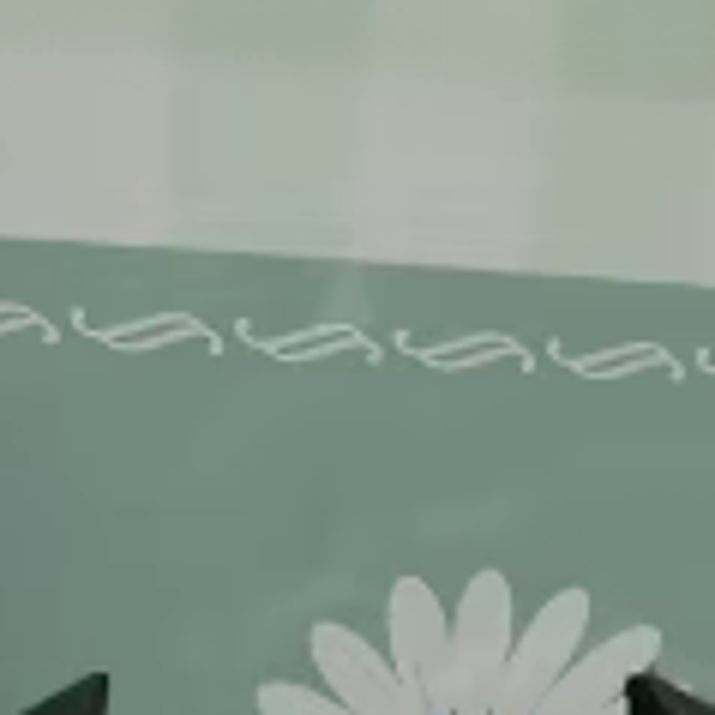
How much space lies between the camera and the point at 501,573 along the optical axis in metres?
0.337

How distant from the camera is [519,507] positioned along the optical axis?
1.092ft

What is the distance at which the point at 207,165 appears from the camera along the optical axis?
0.302m

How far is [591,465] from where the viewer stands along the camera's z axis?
13.07 inches

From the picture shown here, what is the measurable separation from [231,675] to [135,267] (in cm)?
10.5

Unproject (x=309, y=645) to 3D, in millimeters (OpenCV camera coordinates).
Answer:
(-12, 71, 337)

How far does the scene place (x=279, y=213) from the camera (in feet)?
1.008

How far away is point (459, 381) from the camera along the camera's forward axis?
0.323 m

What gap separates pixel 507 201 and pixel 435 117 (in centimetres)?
2.5

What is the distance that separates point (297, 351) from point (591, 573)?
93 millimetres

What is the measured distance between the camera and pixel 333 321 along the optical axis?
0.315 meters

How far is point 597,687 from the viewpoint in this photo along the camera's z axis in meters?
0.348

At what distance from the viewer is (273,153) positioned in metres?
0.304

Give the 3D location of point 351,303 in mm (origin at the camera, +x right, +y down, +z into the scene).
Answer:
(-1, -12, 315)

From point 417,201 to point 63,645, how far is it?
135 millimetres

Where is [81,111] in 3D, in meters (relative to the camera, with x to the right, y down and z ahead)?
(-0.059, -0.052, 0.296)

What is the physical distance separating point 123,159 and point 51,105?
0.018 metres
